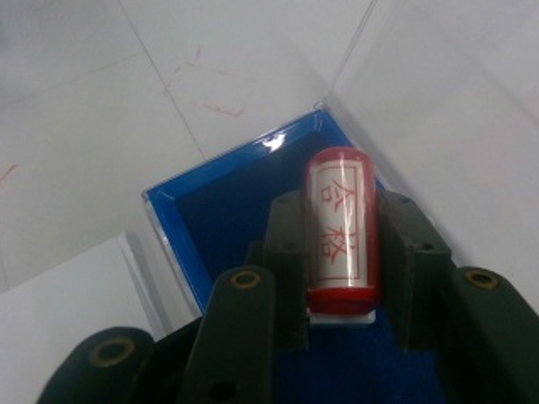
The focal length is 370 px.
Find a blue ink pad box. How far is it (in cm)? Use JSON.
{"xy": [221, 202], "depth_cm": 14.3}
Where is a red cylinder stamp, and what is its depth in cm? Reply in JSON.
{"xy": [339, 231], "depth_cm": 9.4}
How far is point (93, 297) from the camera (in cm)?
13.7
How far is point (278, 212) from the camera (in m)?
0.095
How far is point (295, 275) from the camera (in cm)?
7.8
